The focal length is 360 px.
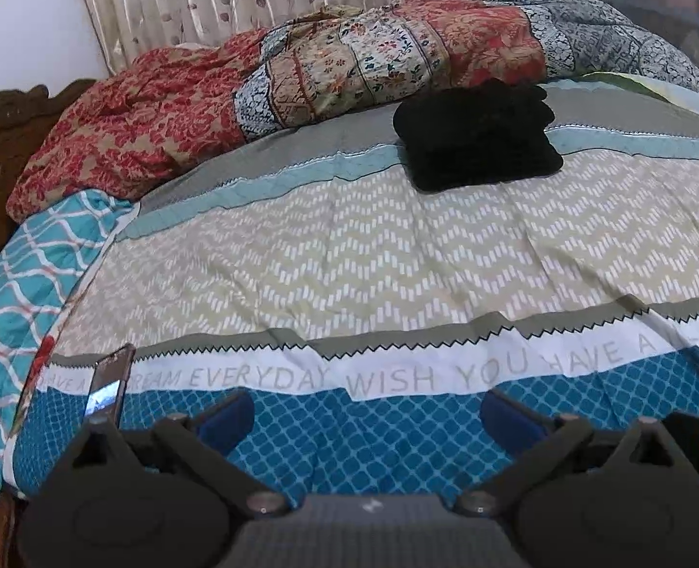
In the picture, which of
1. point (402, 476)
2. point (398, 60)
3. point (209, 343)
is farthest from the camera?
point (398, 60)

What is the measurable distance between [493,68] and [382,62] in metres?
0.213

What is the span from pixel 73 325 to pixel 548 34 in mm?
1003

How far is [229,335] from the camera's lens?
304 mm

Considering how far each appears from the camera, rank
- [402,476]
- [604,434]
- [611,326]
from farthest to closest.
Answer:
[611,326] → [402,476] → [604,434]

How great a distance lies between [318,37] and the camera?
737 millimetres

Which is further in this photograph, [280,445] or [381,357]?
[381,357]

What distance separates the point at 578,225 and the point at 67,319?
2.257 ft

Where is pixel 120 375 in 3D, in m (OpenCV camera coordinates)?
(-0.237, 0.089, 0.309)

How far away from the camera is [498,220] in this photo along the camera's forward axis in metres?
0.328

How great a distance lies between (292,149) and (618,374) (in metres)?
0.567

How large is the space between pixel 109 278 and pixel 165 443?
52.7 centimetres

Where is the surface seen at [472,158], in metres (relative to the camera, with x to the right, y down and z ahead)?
(0.132, -0.139, 0.361)

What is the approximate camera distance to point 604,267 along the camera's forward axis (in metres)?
0.248

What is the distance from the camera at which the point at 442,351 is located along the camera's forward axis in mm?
245

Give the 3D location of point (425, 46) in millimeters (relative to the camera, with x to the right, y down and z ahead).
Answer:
(132, -445, 558)

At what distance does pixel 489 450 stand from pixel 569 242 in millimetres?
203

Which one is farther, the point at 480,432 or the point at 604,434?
the point at 480,432

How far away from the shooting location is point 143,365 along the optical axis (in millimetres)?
312

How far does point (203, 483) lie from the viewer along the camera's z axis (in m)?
0.064

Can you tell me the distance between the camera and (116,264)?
50.8 centimetres

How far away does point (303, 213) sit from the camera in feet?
1.375

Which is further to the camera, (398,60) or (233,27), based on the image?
(233,27)
